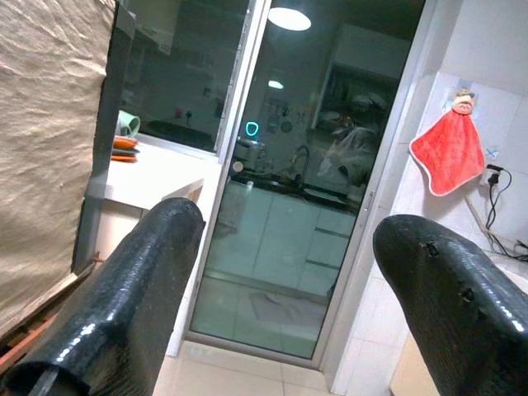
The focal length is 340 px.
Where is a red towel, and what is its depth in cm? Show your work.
Pixel: (450, 152)
Endpoints: (438, 120), (473, 178)
Apparent size = sqrt((473 - 438)**2 + (178 - 120)**2) = 68 px
Real size ~ 21.2 cm
Depth = focal length * real size / apparent size = 340 * 21.2 / 68 = 106.0 cm
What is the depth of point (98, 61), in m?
0.439
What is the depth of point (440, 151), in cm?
106.0
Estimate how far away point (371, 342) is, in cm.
120.3
